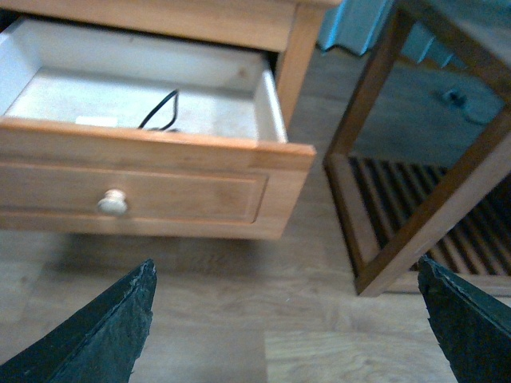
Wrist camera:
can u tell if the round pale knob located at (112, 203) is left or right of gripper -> Left for the round pale knob located at (112, 203).
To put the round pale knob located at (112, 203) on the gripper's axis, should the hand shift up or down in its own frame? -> It's down.
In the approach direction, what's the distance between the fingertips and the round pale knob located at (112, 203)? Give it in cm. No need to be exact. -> Roughly 17 centimeters.
